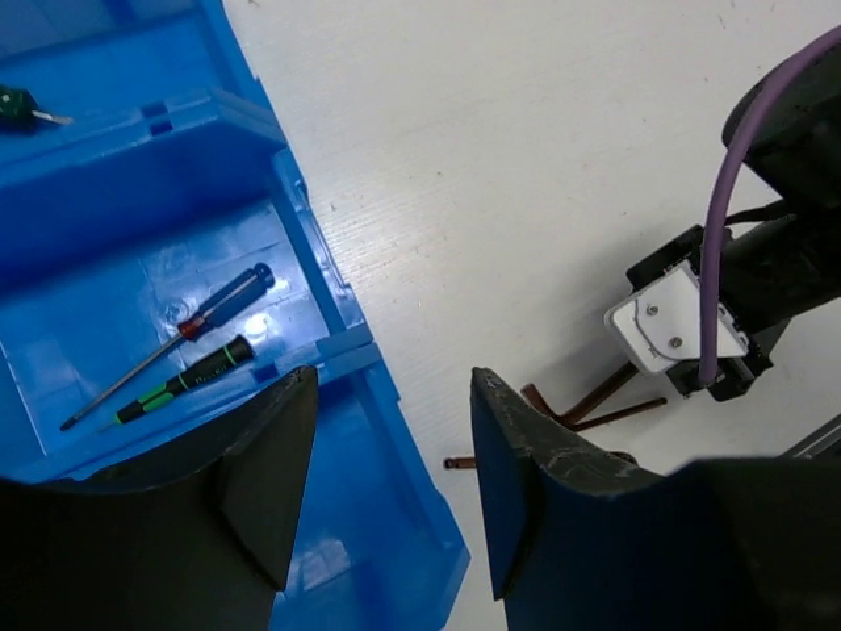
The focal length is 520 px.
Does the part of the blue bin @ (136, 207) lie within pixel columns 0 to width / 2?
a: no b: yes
b: yes

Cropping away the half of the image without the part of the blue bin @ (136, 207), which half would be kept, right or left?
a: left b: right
a: left

